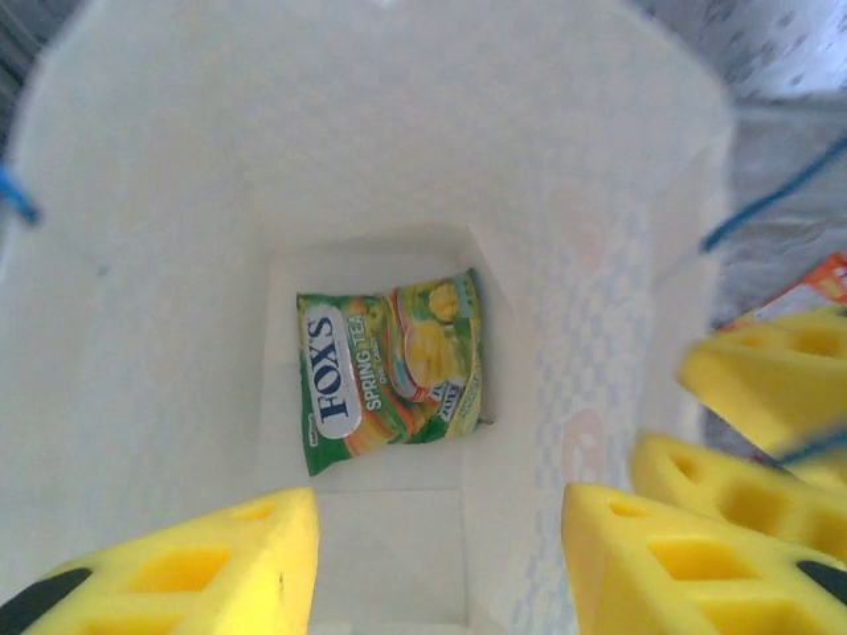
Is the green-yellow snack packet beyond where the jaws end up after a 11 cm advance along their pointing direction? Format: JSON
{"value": true}
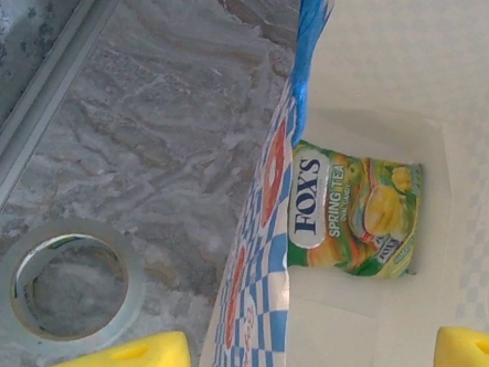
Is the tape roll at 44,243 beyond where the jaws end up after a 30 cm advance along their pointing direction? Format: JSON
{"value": false}
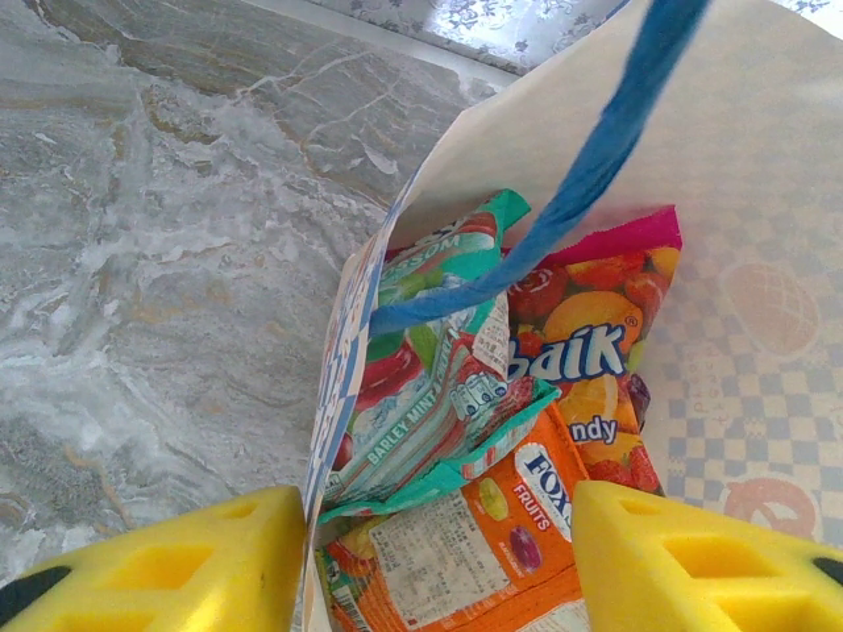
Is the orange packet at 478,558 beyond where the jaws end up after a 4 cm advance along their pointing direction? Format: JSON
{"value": true}
